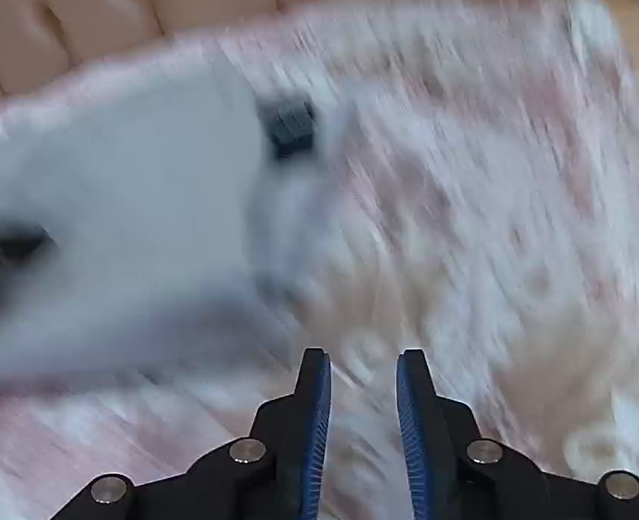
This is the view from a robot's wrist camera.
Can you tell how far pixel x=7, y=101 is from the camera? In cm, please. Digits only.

48.6

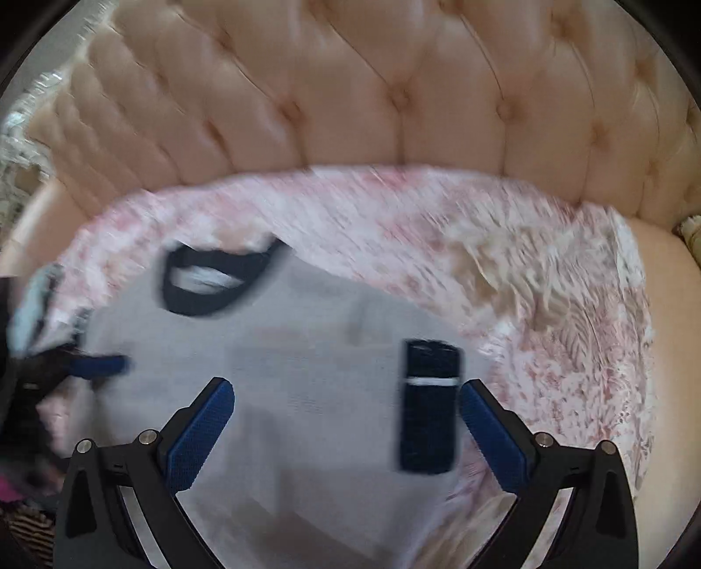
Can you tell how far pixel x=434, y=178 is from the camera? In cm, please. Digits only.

26.9

